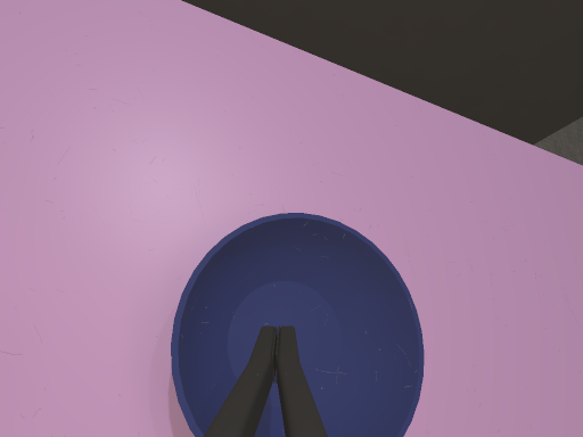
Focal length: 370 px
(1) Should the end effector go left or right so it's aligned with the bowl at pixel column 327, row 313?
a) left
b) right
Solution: b)
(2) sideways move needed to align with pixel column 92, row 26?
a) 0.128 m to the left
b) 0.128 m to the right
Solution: a)
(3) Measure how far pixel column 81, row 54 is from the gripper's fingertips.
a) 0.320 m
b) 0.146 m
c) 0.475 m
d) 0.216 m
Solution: d)
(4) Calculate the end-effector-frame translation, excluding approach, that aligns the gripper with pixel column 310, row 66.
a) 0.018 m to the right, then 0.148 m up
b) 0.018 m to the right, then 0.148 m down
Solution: a)
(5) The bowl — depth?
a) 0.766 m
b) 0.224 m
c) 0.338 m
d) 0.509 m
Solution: b)
